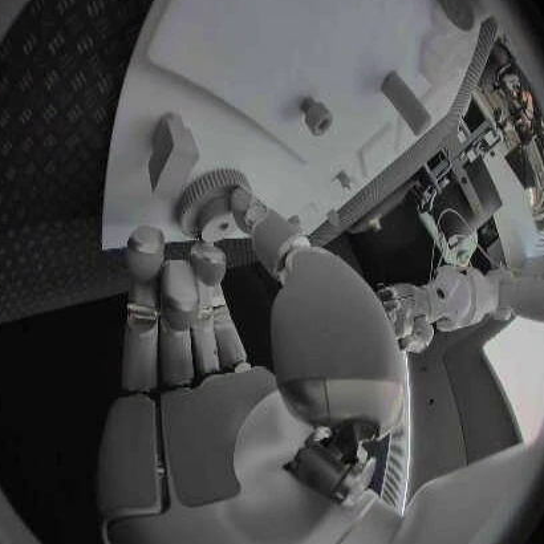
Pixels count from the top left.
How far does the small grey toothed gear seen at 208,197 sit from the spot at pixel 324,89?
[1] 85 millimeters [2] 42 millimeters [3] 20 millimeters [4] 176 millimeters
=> 1
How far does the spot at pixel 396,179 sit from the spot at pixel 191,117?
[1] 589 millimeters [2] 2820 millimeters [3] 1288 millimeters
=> 1
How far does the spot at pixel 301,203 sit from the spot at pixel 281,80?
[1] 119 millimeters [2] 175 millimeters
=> 2
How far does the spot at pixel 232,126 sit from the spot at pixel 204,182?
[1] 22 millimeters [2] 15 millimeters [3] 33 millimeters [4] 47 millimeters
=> 3
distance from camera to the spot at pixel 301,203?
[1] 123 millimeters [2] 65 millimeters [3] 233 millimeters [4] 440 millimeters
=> 3
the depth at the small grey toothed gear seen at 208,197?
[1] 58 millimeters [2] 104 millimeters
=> 2
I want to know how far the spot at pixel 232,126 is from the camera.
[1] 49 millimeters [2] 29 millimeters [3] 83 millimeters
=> 3
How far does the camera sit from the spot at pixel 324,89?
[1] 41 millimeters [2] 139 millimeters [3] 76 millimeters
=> 3
